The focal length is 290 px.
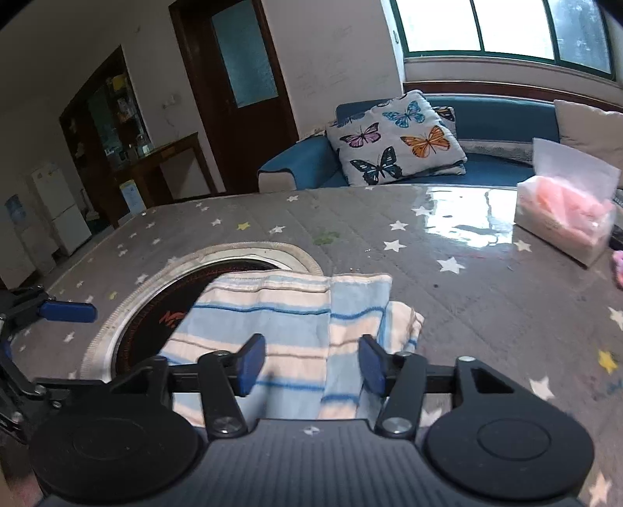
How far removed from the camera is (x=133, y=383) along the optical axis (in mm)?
74

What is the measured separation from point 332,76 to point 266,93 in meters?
0.88

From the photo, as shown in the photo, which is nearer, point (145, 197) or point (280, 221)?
point (280, 221)

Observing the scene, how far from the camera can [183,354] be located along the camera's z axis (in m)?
0.23

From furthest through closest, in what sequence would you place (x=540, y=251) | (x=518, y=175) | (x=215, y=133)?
(x=215, y=133)
(x=518, y=175)
(x=540, y=251)

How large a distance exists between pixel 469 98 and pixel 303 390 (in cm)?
174.8

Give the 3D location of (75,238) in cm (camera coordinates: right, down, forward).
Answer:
(-351.8, -48.8, 326.4)

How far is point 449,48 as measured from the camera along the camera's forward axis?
1.63 metres

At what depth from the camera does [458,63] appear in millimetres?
1570

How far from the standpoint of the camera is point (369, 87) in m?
1.57

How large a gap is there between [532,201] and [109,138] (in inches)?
197.71

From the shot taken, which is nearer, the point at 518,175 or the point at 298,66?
the point at 518,175

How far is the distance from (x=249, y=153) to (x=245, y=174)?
0.22 metres

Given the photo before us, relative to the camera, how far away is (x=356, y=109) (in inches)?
62.36

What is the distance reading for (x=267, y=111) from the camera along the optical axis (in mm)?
2119

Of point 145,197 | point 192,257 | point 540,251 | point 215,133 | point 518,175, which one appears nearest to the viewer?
point 540,251

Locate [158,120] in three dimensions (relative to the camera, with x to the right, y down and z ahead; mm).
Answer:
(-1512, -1488, 2313)

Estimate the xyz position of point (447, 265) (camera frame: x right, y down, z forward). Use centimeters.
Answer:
(13.9, -0.5, 27.4)

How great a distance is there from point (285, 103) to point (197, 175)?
121.4cm

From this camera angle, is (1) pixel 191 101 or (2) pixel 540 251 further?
(1) pixel 191 101

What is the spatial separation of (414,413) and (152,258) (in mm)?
512

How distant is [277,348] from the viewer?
0.676 ft

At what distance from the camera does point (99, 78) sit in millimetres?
2262
